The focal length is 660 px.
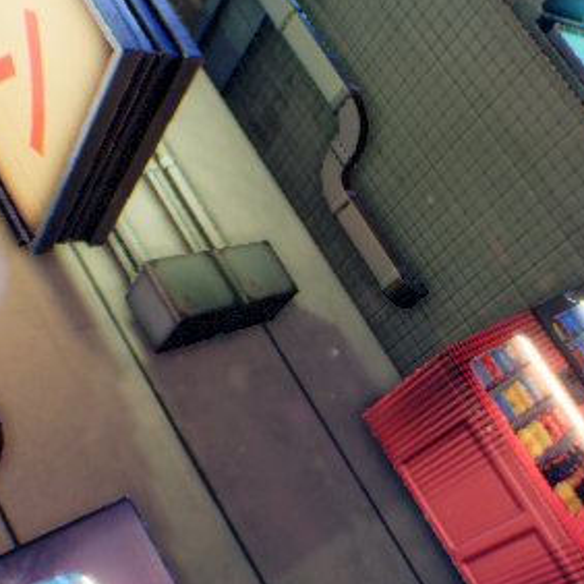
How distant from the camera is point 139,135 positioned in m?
3.31

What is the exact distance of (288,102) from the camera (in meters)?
7.67

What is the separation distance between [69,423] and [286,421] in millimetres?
1250

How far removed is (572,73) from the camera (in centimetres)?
529

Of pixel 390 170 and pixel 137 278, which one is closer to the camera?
pixel 137 278

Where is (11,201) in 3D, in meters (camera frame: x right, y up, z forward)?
(-1.40, 0.45, 3.78)

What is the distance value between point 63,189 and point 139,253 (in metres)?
0.96

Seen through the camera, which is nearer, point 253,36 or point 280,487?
point 280,487

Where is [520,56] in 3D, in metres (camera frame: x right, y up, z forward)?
(1.99, 2.02, 5.55)

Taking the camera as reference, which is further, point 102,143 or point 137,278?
point 137,278

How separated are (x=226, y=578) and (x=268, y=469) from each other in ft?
2.22

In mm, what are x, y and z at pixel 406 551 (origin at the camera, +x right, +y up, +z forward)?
(734, -1647, 4047)

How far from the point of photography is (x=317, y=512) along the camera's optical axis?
3.92 meters

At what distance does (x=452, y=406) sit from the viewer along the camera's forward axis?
12.8 feet

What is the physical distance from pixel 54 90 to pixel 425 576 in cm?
335

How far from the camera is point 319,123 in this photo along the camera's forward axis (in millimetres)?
7388

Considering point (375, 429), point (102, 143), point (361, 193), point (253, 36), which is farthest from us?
point (253, 36)

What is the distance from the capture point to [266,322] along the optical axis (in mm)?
4584

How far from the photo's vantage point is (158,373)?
3.97 m

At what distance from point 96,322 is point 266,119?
463 cm

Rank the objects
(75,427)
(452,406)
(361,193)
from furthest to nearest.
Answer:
(361,193)
(452,406)
(75,427)

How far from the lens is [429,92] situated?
20.6 feet

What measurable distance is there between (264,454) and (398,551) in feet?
3.45
